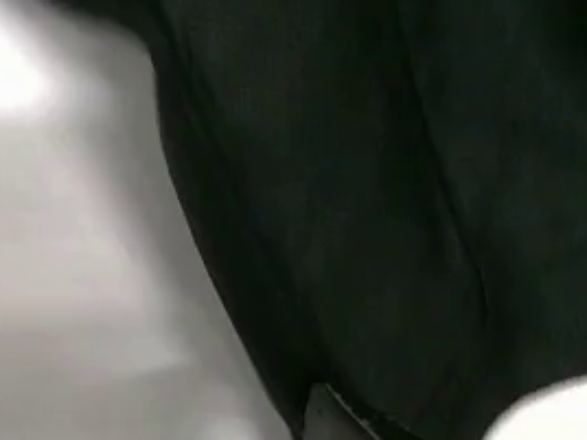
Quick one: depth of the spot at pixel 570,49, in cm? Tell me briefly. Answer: Looking through the camera, the spot at pixel 570,49 is about 17.0 centimetres away.
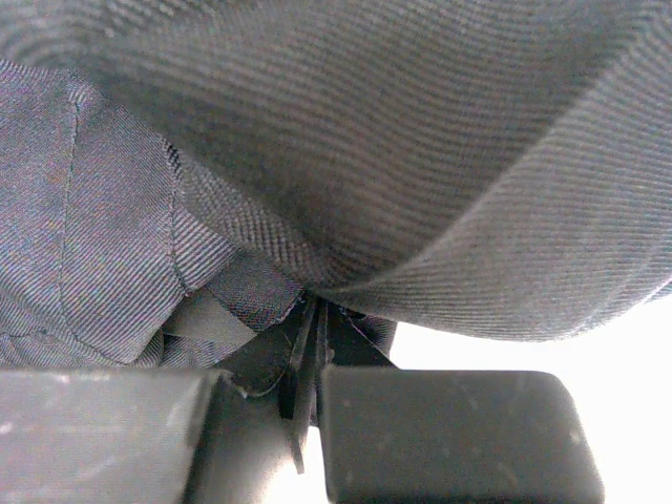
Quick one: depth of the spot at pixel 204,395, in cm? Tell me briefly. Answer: Looking through the camera, the spot at pixel 204,395 is about 3.9 centimetres away.
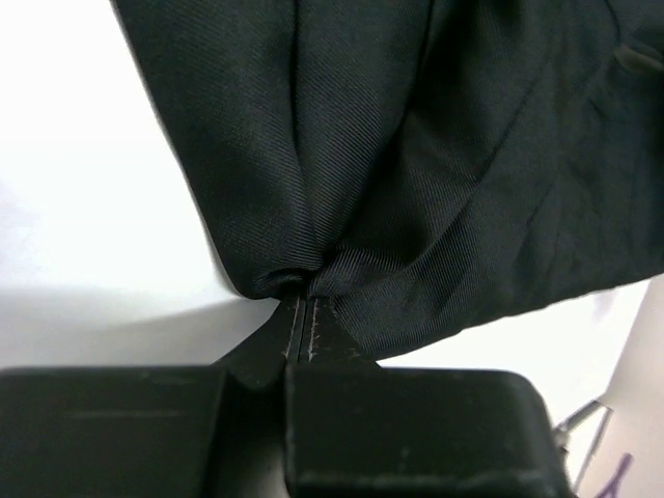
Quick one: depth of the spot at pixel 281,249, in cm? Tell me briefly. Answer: Looking through the camera, the spot at pixel 281,249 is about 12.7 centimetres away.
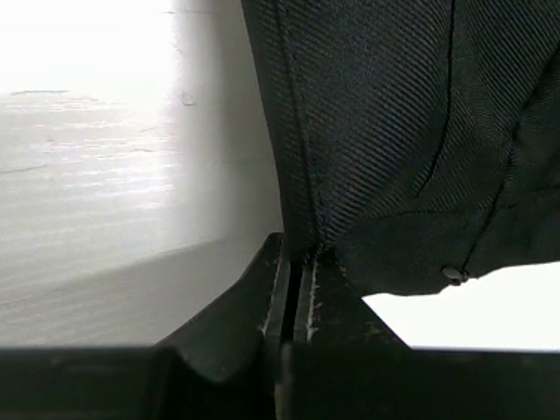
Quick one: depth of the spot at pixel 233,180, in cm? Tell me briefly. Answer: Looking through the camera, the spot at pixel 233,180 is about 15.4 centimetres away.
